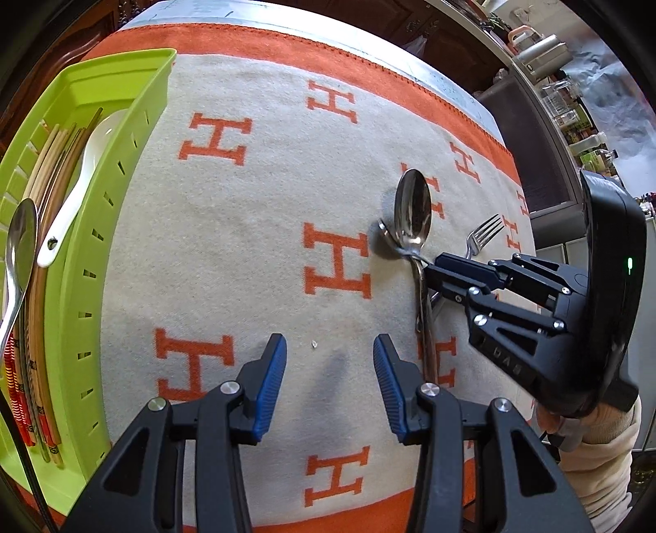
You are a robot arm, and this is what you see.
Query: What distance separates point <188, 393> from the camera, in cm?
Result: 11.4 cm
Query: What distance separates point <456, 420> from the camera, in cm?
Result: 5.7 cm
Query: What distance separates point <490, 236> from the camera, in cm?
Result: 22.9 cm
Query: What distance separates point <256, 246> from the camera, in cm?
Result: 14.2 cm
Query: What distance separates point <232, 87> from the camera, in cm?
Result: 14.9 cm
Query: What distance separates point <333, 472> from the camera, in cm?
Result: 13.6 cm
